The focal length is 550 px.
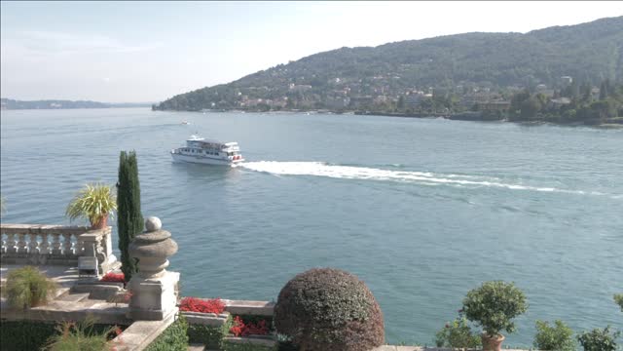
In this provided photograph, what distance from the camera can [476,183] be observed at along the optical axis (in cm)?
4372

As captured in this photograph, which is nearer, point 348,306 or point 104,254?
point 348,306

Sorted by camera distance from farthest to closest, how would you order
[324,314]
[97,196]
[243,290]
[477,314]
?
1. [243,290]
2. [97,196]
3. [477,314]
4. [324,314]

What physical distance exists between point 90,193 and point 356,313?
6.63m

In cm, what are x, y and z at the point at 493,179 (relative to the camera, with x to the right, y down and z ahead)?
(1476, 36, 4488)

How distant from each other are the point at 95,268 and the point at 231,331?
3.87 metres

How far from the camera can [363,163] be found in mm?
56844

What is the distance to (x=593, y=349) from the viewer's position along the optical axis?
880 cm

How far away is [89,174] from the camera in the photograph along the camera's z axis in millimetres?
54219

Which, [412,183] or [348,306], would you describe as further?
[412,183]

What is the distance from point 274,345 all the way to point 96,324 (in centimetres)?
279

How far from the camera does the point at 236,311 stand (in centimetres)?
902

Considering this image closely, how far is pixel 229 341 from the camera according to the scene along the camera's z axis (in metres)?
8.45

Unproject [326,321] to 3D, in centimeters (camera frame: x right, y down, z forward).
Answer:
(20, 193, 731)

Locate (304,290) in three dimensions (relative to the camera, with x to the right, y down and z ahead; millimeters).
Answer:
(-101, 1577, 7613)

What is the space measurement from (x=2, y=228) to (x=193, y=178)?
41197mm

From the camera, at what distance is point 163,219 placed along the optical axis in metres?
34.3

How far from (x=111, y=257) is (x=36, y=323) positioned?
3.12m

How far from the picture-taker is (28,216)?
35.4m

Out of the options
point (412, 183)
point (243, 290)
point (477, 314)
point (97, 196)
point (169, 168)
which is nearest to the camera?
point (477, 314)

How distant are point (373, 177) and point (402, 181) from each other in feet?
11.0

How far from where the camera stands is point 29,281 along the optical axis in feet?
28.9
